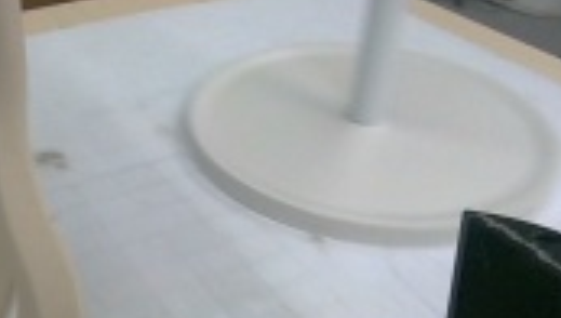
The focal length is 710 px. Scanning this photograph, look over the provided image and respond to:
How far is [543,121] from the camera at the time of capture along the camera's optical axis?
450 mm

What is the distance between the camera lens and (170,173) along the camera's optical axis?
391mm

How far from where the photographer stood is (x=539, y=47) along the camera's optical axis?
2.370 metres

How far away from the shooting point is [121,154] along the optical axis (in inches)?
15.88

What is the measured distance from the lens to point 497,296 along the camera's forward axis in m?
0.099

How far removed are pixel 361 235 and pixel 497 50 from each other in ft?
0.924

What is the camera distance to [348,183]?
380mm

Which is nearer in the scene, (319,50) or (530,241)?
(530,241)

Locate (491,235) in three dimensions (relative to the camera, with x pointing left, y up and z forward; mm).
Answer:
(-27, -10, 101)

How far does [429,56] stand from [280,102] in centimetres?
12.6

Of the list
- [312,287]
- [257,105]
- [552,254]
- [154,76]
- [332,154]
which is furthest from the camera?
[154,76]

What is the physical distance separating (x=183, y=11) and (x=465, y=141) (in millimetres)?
275

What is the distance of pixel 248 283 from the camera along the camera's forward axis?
321 mm

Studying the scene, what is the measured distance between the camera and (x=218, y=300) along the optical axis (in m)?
0.310

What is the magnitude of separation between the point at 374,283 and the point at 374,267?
0.039 feet

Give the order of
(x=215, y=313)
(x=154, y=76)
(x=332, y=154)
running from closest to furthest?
(x=215, y=313) → (x=332, y=154) → (x=154, y=76)

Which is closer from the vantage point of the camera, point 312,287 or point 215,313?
point 215,313

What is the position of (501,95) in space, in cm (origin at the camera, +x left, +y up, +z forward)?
(-13.0, 3.7, 47.6)

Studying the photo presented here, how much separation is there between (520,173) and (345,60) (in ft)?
0.503

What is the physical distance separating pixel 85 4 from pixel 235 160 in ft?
0.957

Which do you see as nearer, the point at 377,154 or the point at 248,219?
the point at 248,219

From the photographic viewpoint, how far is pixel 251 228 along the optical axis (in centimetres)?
35.6

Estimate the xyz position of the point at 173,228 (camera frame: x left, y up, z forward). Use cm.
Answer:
(5.4, -3.5, 35.0)
